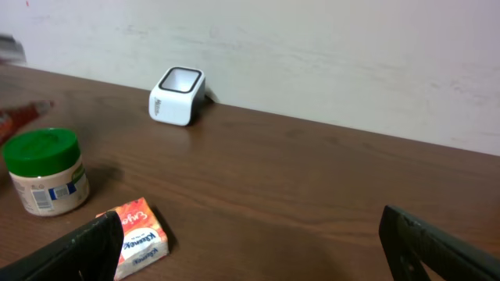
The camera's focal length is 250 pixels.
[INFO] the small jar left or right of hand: Left.
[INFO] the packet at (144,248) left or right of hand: Left.
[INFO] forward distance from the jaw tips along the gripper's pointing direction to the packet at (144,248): 10.1 centimetres.
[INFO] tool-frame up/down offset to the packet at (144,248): 12.1 centimetres down.
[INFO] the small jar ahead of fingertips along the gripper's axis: 14.7 centimetres.
